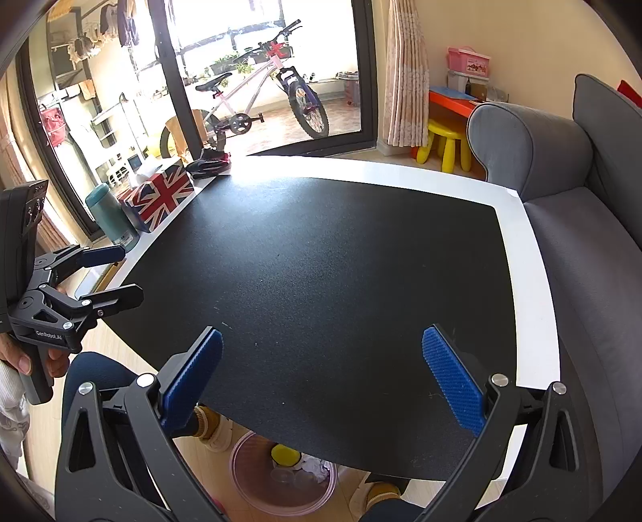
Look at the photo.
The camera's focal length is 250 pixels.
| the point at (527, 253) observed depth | 11.8 inches |
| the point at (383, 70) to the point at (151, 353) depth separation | 30.5 inches |
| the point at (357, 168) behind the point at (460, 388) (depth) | 16.9 inches |
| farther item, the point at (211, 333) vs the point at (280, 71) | the point at (280, 71) |
